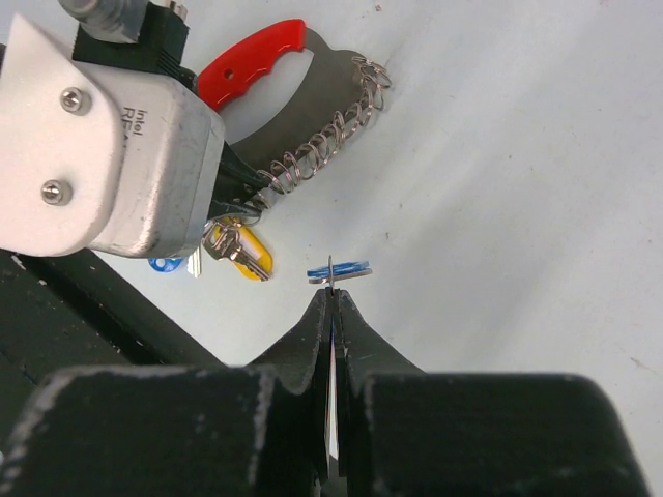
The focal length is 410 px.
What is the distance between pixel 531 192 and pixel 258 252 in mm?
175

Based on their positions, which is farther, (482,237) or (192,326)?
(192,326)

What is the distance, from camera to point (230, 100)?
0.271m

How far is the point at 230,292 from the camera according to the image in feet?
0.896

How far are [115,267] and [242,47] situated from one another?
17.6cm

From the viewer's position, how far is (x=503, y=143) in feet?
0.803

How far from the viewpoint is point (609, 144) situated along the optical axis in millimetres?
236

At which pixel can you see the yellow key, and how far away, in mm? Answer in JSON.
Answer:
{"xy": [243, 254], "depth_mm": 269}

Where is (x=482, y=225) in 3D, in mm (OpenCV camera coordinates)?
(89, -16, 247)

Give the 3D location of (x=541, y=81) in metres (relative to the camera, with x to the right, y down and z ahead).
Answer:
(0.123, -0.102, 0.241)

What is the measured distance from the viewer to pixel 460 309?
0.250 metres

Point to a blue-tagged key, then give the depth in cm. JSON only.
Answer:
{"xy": [339, 273], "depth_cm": 15.5}

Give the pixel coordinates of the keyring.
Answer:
[226, 240]

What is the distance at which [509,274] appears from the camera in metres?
0.245

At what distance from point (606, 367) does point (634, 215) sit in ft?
0.296

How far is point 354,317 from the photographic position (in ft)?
0.368

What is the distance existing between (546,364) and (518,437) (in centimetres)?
24.5

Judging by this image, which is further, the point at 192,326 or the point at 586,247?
the point at 192,326

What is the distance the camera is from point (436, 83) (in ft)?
0.822

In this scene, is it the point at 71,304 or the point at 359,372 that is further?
the point at 71,304
